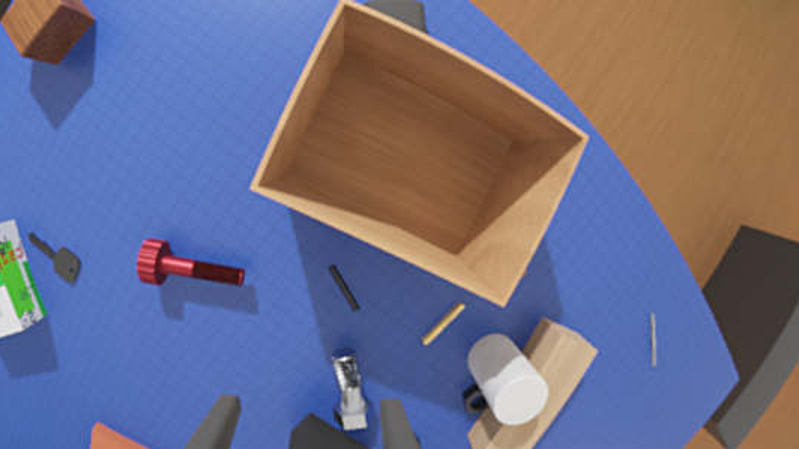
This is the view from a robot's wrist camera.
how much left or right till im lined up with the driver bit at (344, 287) 1.0 centimetres to the right.
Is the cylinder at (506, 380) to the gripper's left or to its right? Right.
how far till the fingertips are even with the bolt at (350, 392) Roughly 11.9 centimetres.
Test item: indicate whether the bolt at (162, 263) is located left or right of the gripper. Left.
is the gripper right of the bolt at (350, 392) No.
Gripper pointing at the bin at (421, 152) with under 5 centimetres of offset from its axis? No.
